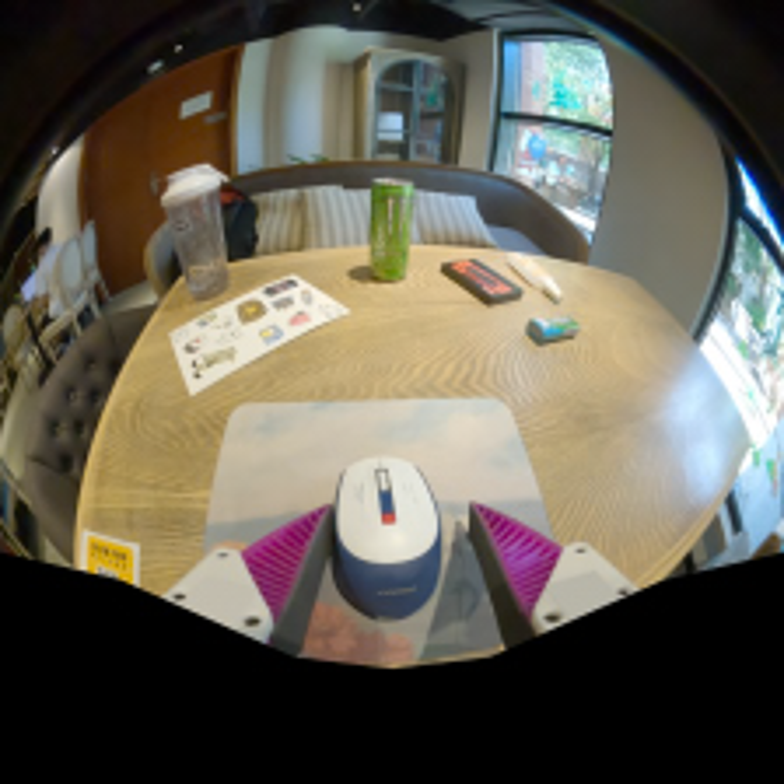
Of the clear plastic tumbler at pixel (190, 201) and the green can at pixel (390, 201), the clear plastic tumbler is taller.
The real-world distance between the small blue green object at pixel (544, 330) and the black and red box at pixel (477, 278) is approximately 14.5 centimetres.
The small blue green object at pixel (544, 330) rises 2.1 centimetres from the work surface.
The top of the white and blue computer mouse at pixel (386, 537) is 4.6 centimetres above the work surface.
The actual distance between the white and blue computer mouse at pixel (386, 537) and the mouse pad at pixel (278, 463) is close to 11.6 centimetres.
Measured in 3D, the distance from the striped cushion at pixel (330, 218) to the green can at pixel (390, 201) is 82.1 centimetres.
